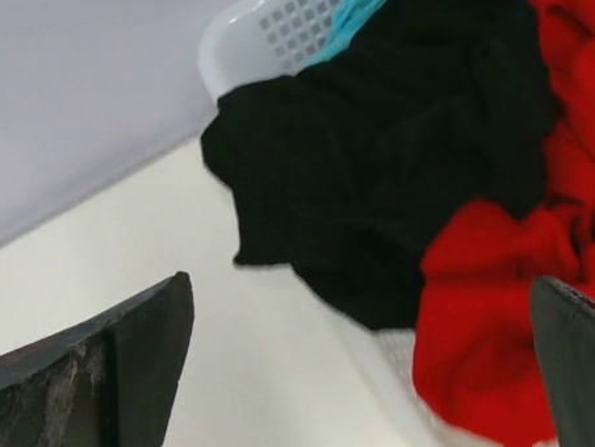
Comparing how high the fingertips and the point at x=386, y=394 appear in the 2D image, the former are higher.
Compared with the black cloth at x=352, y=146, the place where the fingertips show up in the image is lower.
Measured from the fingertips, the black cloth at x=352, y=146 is 0.146 meters away.
